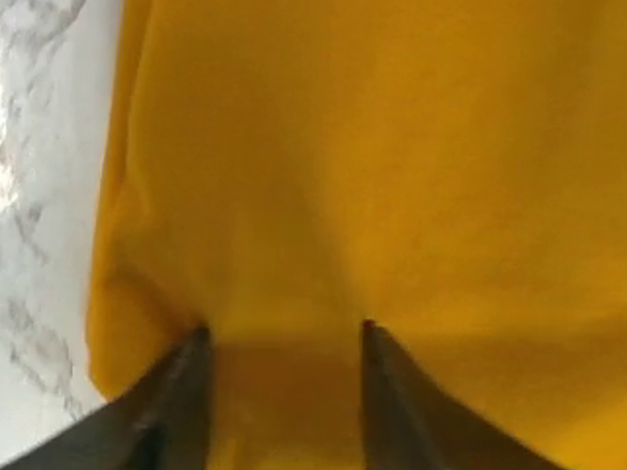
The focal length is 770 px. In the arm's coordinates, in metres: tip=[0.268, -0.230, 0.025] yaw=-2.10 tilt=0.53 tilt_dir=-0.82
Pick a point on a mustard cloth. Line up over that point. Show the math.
Mustard cloth: at (518, 71)
Where the gripper would land: (279, 336)
Gap right in the picture ~ 0.044 m
Gap up in the picture ~ 0.051 m
Picture right, in the arm's axes = (cos(yaw), sin(yaw)) = (cos(-2.10), sin(-2.10)) = (-0.505, -0.863)
Picture up, in the arm's axes = (-sin(yaw), cos(yaw)) = (0.863, -0.505)
Move = gap right * picture right + gap up * picture up = 0.044 * (-0.505, -0.863) + 0.051 * (0.863, -0.505) = (0.022, -0.064) m
Goal = tip + move = (0.268, -0.230) + (0.022, -0.064) = (0.290, -0.294) m
Length of the move = sqrt(0.022**2 + (-0.064)**2) = 0.068 m
Lined up before the move (within 0.02 m)? 0.068 >= 0.02, so no
